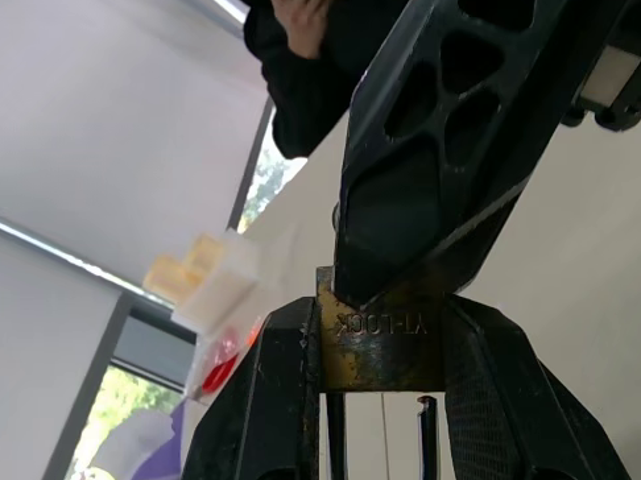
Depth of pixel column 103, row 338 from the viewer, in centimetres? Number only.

79.0

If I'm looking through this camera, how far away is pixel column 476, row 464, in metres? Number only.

0.070

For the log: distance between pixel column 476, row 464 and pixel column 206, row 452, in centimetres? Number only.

3.7

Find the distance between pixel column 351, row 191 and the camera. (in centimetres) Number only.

8.1

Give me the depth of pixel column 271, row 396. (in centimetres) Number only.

6.5

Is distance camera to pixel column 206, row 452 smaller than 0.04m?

No.

